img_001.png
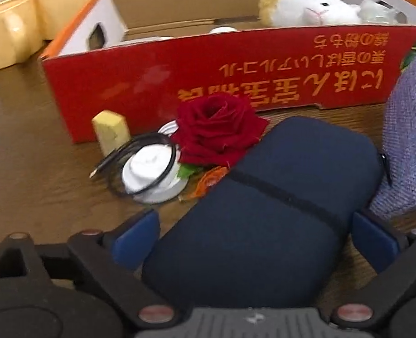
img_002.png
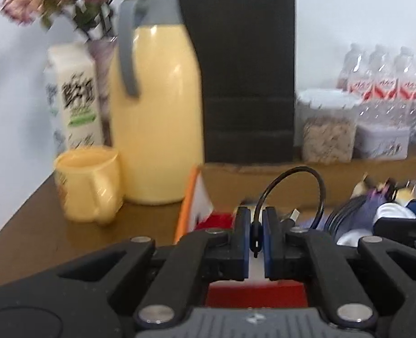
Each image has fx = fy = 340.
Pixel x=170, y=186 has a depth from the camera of 19.1 inches.
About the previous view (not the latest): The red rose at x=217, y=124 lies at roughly 7.7 inches from the camera.
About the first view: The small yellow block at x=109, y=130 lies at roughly 8.1 inches from the camera.
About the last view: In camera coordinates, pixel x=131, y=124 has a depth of 17.9 inches.
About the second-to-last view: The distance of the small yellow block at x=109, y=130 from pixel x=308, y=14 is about 7.3 inches.
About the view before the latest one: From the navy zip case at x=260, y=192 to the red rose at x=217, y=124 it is 2.3 inches.
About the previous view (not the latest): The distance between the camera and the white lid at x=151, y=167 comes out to 7.5 inches.
